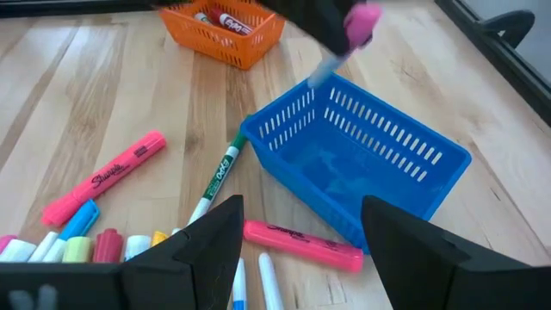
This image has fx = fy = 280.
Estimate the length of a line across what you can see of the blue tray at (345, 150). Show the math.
Actual size: about 15.0 cm
Opposite edges: (274, 101), (432, 214)
Size in the image = sqrt((432 - 274)^2 + (214 - 101)^2) = 194 px
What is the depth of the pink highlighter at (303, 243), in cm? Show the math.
Actual size: about 1.6 cm
Opposite edges: (300, 255), (306, 235)
Size in the image = sqrt((306 - 300)^2 + (255 - 235)^2) = 21 px
Depth = focal length * actual size / size in the image = 280 * 1.6 / 21 = 21.3 cm
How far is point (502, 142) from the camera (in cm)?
29.5
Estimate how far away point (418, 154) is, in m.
0.245
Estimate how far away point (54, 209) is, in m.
0.232
